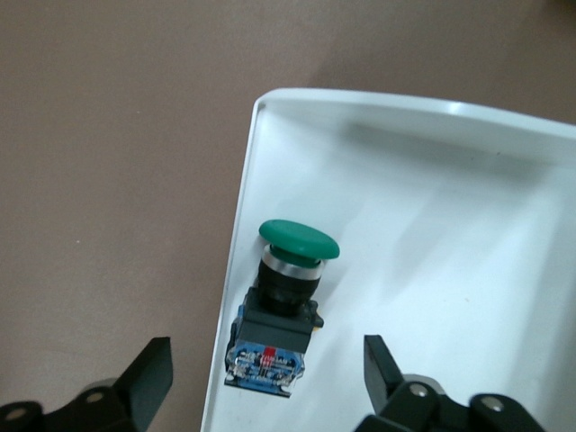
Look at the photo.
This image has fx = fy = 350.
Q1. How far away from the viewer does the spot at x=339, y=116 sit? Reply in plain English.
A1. Roughly 0.172 meters from the viewpoint.

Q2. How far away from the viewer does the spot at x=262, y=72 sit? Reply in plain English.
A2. Roughly 0.242 meters from the viewpoint.

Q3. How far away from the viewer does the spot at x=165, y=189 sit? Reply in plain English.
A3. Roughly 0.252 meters from the viewpoint.

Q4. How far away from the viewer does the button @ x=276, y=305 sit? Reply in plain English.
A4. Roughly 0.159 meters from the viewpoint.

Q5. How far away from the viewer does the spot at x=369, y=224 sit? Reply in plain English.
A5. Roughly 0.212 meters from the viewpoint.

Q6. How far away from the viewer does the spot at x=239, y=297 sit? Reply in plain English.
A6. Roughly 0.201 meters from the viewpoint.

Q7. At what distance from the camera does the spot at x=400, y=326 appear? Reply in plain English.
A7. Somewhere near 0.228 meters.

